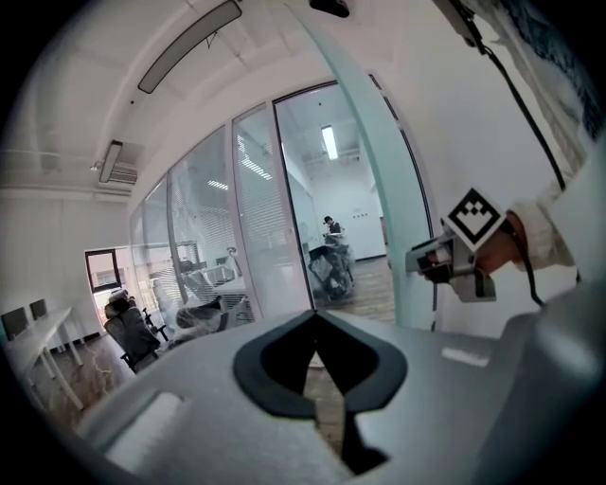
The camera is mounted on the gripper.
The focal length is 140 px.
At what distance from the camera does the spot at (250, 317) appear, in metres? 1.067 metres.
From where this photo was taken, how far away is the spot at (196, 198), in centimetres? 110.8 centimetres.
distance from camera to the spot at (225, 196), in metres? 1.017 metres.
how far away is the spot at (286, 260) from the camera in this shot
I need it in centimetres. 92.5 centimetres.
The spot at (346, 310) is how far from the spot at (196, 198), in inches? 81.1 inches.
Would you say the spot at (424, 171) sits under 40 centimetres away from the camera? No.
